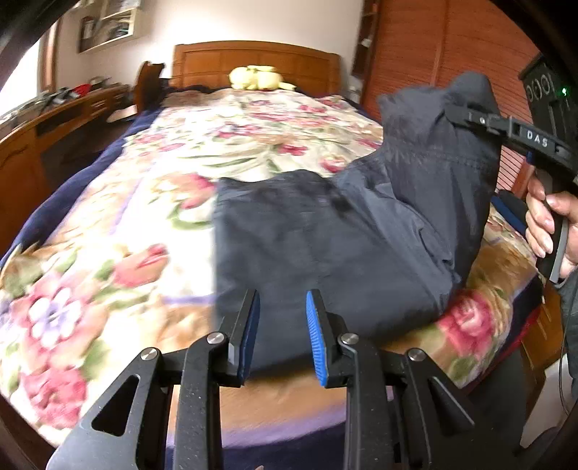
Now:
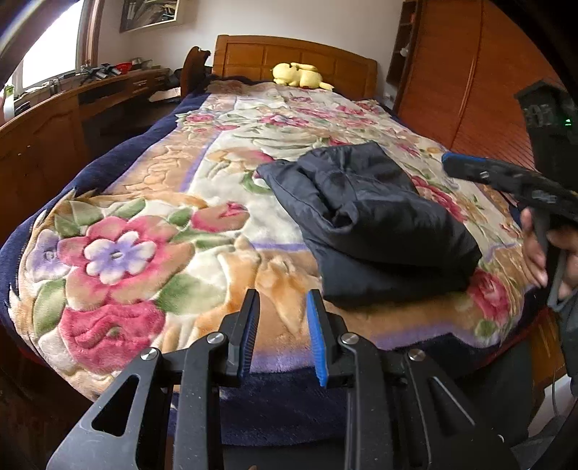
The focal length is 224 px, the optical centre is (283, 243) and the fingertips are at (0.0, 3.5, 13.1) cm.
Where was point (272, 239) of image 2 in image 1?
[188, 291]
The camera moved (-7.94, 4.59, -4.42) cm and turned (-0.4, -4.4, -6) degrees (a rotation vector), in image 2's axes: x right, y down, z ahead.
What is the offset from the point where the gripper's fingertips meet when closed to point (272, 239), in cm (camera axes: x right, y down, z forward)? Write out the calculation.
Match in image 1: (188, 291)
Lens distortion: too large to triangulate
Estimated depth ≈ 28.2 cm
Right of the camera = (x - centre x) × depth / focal length = (272 - 283) × 28.2 / 224 = -1.4 cm
Down from the camera = (y - centre y) × depth / focal length = (239 - 243) × 28.2 / 224 = -0.5 cm
From the fingertips = (right, down, depth) - fingertips = (-1.4, -0.5, 28.2) - (0.0, 3.5, 13.1) = (-1.4, -4.0, 15.1) cm
Between the fingers? no
